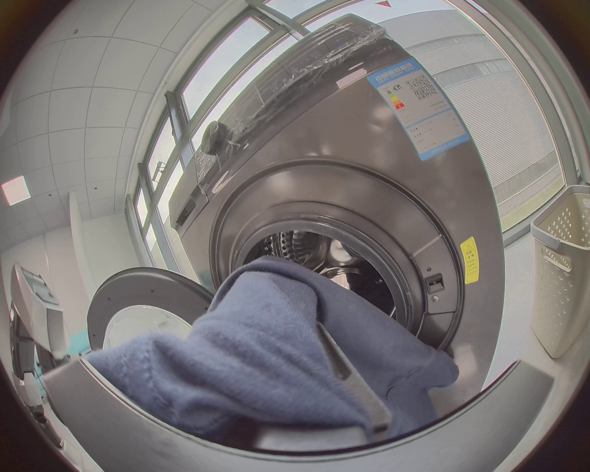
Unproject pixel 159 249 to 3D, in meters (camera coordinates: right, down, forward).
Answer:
(-2.122, 0.227, 2.003)

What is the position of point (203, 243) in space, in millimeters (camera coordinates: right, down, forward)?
(-207, 18, 324)

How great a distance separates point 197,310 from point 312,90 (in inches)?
16.88

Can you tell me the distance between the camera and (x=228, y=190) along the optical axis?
0.805 feet

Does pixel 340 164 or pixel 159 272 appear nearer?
pixel 340 164

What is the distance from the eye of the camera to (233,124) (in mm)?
202

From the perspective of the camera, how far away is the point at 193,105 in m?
1.18

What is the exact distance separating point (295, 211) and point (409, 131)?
162 mm

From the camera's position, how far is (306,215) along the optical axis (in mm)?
202

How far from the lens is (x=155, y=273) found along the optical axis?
0.27 metres

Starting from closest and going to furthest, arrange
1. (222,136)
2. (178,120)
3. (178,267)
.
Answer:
(222,136) < (178,120) < (178,267)

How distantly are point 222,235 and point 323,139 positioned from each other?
0.795ft

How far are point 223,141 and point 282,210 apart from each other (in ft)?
0.48

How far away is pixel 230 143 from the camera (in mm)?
210

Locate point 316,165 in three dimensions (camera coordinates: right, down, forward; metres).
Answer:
(0.023, -0.082, 0.175)

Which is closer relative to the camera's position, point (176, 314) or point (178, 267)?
point (176, 314)

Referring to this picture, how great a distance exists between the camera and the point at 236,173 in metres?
0.23

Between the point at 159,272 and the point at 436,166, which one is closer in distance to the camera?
the point at 436,166

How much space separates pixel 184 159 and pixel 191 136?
271mm

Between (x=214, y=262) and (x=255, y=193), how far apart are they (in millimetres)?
200

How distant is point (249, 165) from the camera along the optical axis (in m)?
0.21

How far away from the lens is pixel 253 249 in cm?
27.5

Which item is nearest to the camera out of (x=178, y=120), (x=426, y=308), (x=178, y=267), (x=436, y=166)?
(x=436, y=166)
